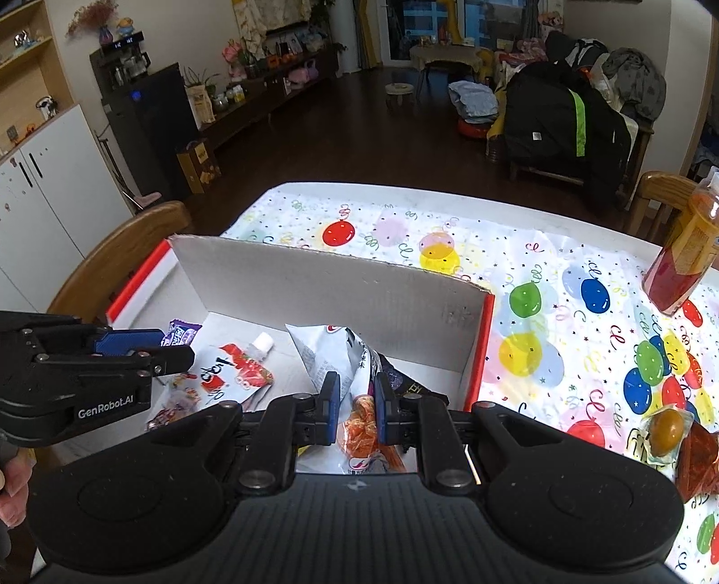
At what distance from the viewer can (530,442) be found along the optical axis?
7.1 centimetres

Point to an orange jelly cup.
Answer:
(665, 431)

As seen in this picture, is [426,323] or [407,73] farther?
[407,73]

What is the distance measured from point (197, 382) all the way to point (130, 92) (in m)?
2.003

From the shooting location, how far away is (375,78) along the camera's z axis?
3375 mm

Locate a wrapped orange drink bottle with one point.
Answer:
(688, 260)

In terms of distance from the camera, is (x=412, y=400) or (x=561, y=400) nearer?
(x=412, y=400)

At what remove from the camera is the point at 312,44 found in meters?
3.065

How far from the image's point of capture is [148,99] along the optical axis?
4.735ft

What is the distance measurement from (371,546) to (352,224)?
1.329 ft

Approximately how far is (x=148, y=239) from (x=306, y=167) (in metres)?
1.686

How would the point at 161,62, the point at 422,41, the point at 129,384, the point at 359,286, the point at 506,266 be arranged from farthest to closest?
the point at 422,41
the point at 161,62
the point at 506,266
the point at 359,286
the point at 129,384

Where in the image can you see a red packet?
(697, 463)

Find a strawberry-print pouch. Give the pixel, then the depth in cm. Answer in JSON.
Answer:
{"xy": [238, 368], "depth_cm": 27.5}

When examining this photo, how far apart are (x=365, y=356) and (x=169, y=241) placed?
230 millimetres

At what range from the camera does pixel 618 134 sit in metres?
1.106

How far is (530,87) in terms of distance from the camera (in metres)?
1.245

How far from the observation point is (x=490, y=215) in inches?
16.16

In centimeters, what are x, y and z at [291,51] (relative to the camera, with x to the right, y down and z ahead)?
(-69.1, -269.5, 287.9)

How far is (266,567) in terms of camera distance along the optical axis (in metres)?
0.035

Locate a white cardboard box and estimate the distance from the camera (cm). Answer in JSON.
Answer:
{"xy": [315, 287], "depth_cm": 26.0}

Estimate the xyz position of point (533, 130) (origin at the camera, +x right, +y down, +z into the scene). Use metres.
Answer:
(0.870, -0.831, 1.327)

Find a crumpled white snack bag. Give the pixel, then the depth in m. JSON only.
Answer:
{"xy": [333, 355], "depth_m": 0.161}
